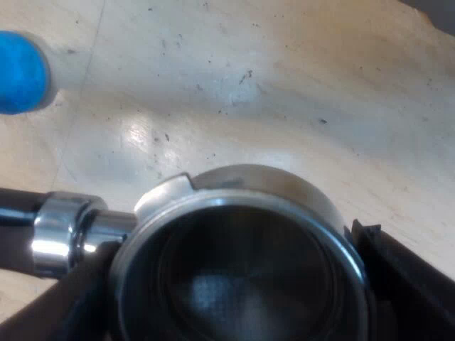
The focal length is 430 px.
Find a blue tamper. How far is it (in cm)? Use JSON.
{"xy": [21, 71], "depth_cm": 25.5}
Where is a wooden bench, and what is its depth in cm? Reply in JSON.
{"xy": [284, 85], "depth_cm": 25.9}
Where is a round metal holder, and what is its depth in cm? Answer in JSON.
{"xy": [242, 188], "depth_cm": 9.6}
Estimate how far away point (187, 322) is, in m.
0.127
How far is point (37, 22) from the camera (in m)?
0.267
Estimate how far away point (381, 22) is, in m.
0.244
